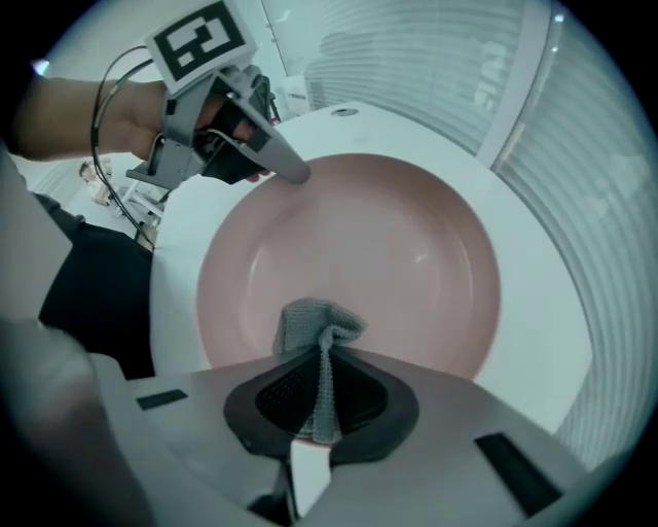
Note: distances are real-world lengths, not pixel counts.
Query: Measure the point at (x=469, y=213) to the point at (x=302, y=157), straight line.
Result: 24.3 cm.
Query: How far apart are the point at (x=454, y=179) and the point at (x=187, y=310) in real space, point to point?
Result: 39.0 cm.
Query: how far away is the point at (x=291, y=225) from the camera in this shot
Result: 16.8 cm.
